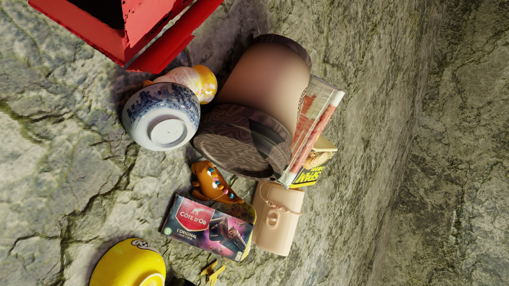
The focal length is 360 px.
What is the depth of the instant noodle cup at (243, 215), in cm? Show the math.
Opposite edges: (216, 201), (245, 257)
Physical span ~ 12.8 cm
Apparent span = sqrt((245 - 216)**2 + (257 - 201)**2) = 63 px
Distance = focal length * physical span / apparent span = 360 * 12.8 / 63 = 73.1 cm
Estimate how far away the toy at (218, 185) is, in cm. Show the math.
Opposite edges: (197, 162), (232, 203)
Physical span ~ 9.8 cm
Apparent span = sqrt((232 - 197)**2 + (203 - 162)**2) = 54 px
Distance = focal length * physical span / apparent span = 360 * 9.8 / 54 = 65.3 cm
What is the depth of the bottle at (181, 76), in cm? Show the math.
Opposite edges: (145, 80), (211, 100)
Physical span ~ 10.5 cm
Apparent span = sqrt((211 - 145)**2 + (100 - 80)**2) = 69 px
Distance = focal length * physical span / apparent span = 360 * 10.5 / 69 = 54.8 cm
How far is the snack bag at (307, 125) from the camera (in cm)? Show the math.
Opposite edges: (331, 85), (277, 180)
Physical span ~ 22.2 cm
Apparent span = sqrt((331 - 277)**2 + (180 - 85)**2) = 109 px
Distance = focal length * physical span / apparent span = 360 * 22.2 / 109 = 73.3 cm
